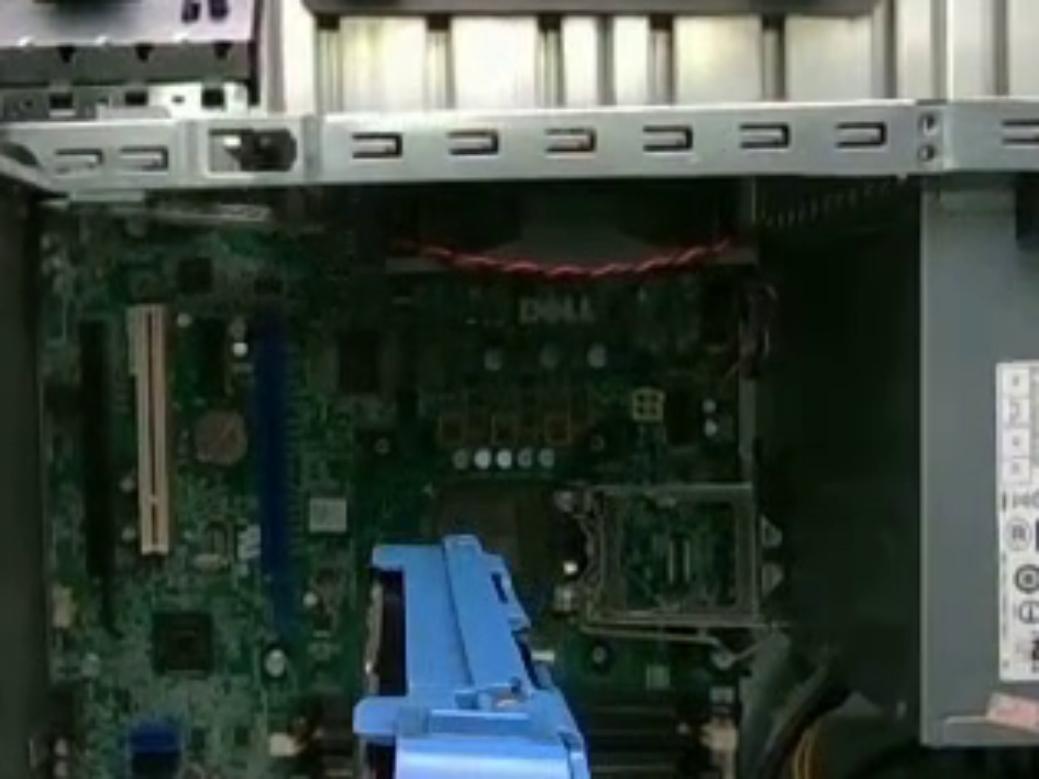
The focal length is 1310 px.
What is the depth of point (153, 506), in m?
0.446
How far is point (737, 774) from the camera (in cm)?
45.9
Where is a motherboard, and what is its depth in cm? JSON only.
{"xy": [282, 397], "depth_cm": 45.5}
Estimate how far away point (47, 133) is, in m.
0.298
